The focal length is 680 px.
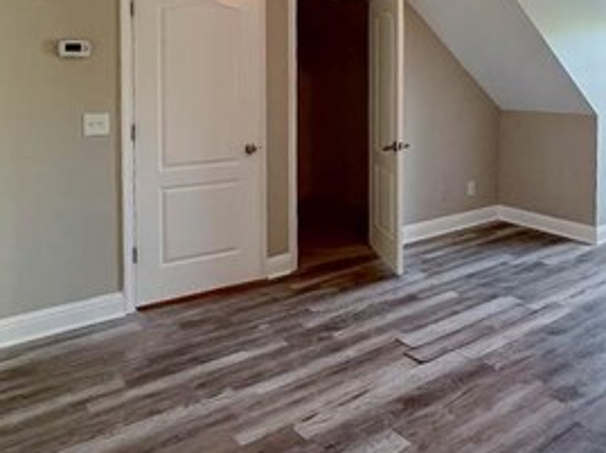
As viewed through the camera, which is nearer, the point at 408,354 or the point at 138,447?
the point at 138,447

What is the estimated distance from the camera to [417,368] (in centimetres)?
338

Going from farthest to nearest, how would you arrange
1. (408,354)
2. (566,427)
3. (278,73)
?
1. (278,73)
2. (408,354)
3. (566,427)

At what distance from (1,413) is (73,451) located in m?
0.58

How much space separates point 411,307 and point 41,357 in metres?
2.03

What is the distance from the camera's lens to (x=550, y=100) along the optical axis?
5.74 m

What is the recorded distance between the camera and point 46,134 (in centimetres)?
423

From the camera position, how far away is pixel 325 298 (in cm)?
458

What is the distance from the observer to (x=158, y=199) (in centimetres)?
465

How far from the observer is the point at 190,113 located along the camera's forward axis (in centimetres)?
467

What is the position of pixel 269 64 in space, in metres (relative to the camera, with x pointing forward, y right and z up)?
(4.94, -0.19, 1.13)

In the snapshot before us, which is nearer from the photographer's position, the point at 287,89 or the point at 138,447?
the point at 138,447

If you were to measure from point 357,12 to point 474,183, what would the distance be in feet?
7.10

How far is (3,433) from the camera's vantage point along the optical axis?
3.17 metres

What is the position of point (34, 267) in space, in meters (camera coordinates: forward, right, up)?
(4.28, -1.43, -0.23)

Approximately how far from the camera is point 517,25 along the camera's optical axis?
5071 millimetres

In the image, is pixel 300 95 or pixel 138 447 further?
pixel 300 95

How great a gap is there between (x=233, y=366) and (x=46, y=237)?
1.41m

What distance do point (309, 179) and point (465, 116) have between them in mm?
2254

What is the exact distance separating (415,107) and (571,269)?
78.9 inches

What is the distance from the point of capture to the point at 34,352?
13.3 ft

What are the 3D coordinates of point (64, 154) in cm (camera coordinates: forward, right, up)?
(430, -128, 41)

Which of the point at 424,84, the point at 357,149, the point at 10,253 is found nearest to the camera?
the point at 10,253
